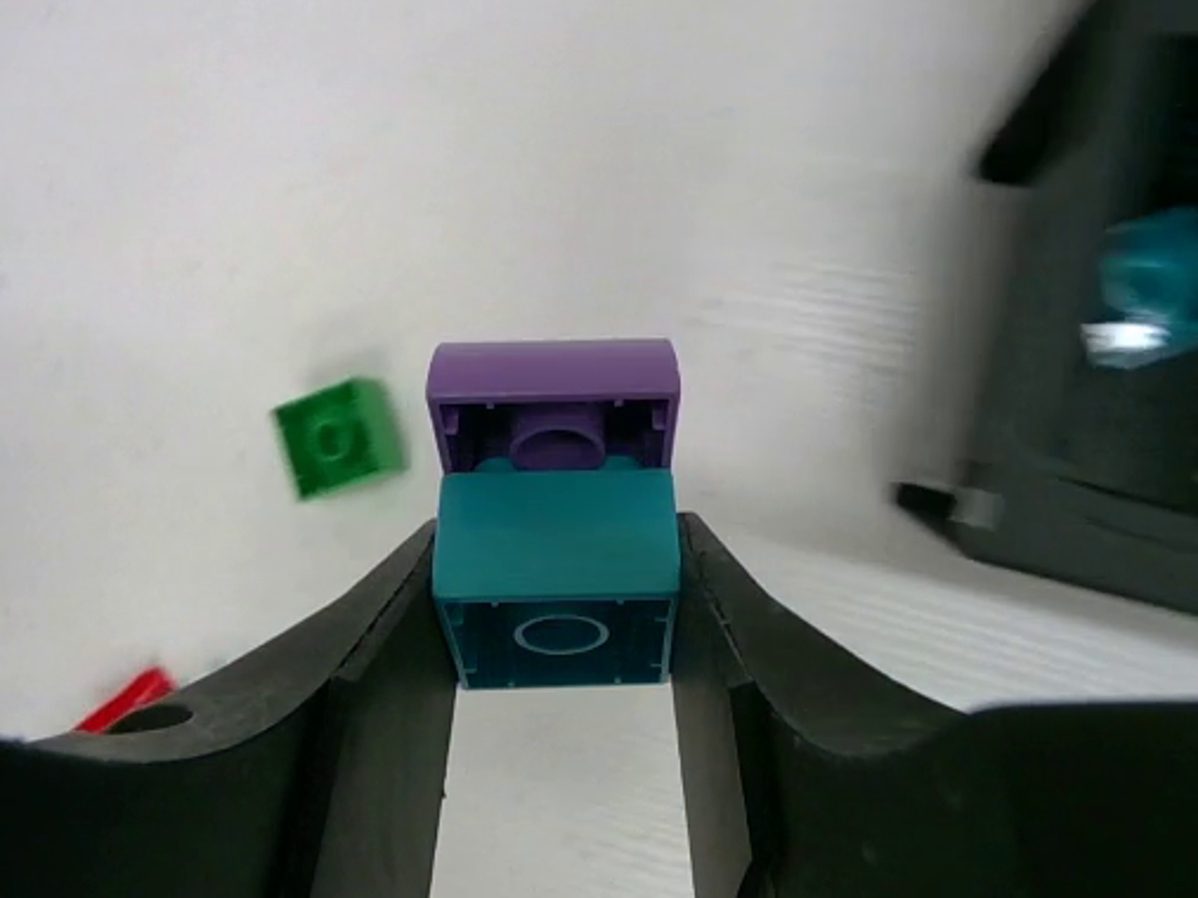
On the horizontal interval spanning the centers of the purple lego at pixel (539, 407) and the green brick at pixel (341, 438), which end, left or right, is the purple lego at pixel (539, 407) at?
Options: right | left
right
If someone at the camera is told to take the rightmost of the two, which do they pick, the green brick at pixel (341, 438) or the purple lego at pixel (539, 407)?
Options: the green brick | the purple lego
the purple lego
